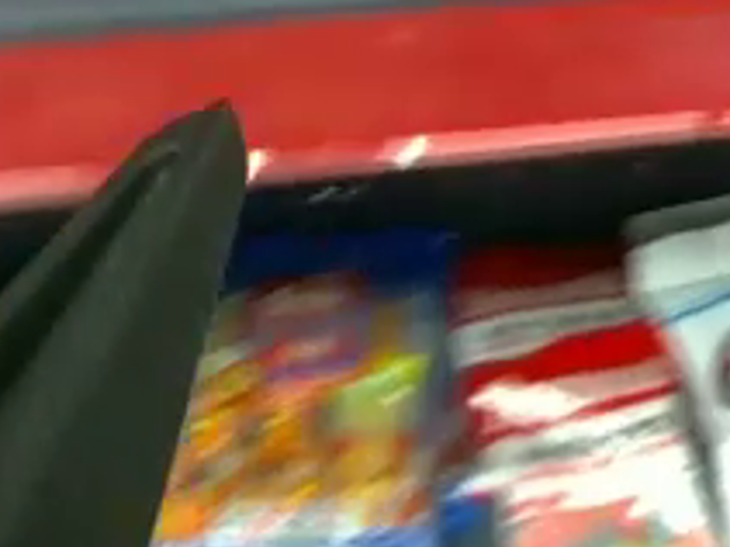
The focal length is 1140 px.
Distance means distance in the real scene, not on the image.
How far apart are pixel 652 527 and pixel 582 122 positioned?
365 millimetres

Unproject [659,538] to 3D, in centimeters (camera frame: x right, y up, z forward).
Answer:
(16.0, -14.4, 60.8)

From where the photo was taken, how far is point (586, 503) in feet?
2.03

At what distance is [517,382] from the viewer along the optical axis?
66.2 cm

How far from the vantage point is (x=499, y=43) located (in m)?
0.30

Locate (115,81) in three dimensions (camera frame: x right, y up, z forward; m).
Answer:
(-0.062, 0.050, 0.312)

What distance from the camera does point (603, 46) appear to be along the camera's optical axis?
0.30 metres

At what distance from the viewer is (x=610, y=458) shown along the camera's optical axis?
0.62 meters

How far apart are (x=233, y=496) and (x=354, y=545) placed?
73mm

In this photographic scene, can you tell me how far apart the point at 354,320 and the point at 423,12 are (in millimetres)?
424

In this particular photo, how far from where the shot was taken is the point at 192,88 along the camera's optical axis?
1.019ft

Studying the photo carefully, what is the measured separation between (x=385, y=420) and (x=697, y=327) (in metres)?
0.19

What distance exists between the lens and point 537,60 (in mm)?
301

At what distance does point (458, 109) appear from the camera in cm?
30.8

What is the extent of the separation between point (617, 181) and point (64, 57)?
50.0 centimetres

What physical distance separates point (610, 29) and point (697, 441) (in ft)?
1.30

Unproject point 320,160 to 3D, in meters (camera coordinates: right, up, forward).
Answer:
(-0.011, 0.031, 0.317)

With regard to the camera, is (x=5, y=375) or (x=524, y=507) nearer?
(x=5, y=375)

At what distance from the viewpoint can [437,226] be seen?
76.7 centimetres
